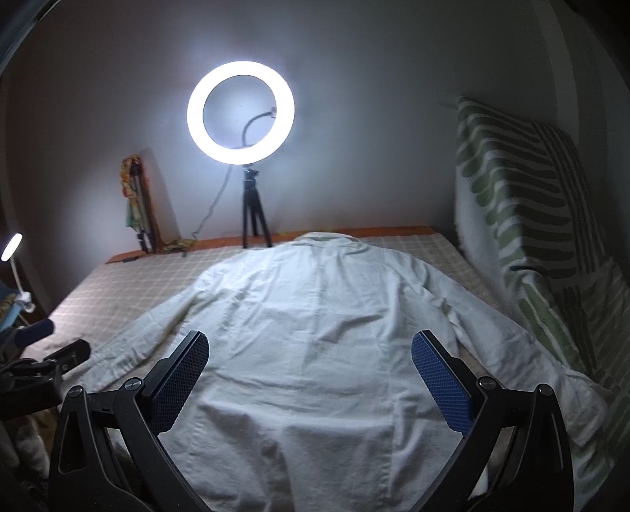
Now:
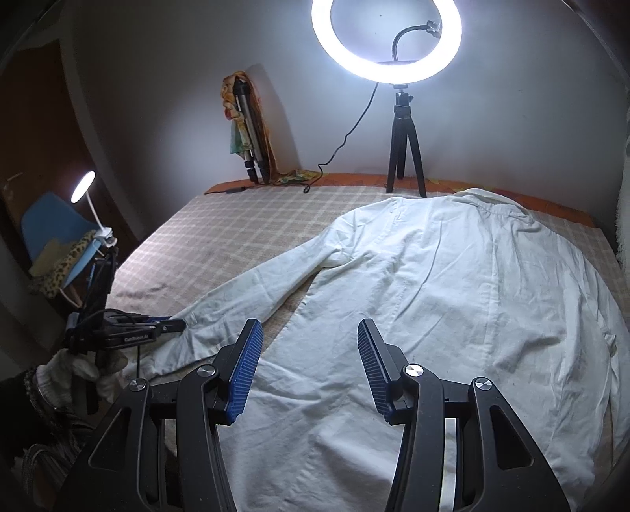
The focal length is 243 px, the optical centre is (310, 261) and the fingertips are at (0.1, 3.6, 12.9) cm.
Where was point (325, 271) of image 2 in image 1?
[195, 306]
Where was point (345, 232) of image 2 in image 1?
[208, 279]
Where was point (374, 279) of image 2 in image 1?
[226, 304]
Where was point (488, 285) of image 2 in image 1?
[311, 294]
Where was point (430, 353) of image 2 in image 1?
[266, 340]
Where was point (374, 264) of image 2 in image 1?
[227, 296]
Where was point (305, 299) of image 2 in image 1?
[183, 325]
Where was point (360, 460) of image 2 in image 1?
[229, 409]
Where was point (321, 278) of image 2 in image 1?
[192, 310]
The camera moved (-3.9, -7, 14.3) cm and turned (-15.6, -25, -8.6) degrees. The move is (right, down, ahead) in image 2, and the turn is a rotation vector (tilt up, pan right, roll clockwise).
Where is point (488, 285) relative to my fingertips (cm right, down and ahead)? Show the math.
In image 1: (311, 294)
Lens distortion: too large to triangulate
Depth by eye ≈ 24.0 cm
Right of the camera ≈ 21.9 cm
Down from the camera ≈ 3.0 cm
Offset = (right, down, depth) − fingertips = (21.9, 3.0, 24.0) − (0.1, 3.6, 12.9) = (21.8, -0.6, 11.1) cm
Between the fingers? no
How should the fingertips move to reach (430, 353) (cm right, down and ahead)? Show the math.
In image 1: (266, 340)
Lens distortion: too large to triangulate
Depth by eye ≈ 20.6 cm
Right of the camera ≈ 11.8 cm
Down from the camera ≈ 9.1 cm
Offset = (right, down, depth) − fingertips = (11.8, 9.1, 20.6) − (0.1, 3.6, 12.9) = (11.7, 5.5, 7.7) cm
Between the fingers? no
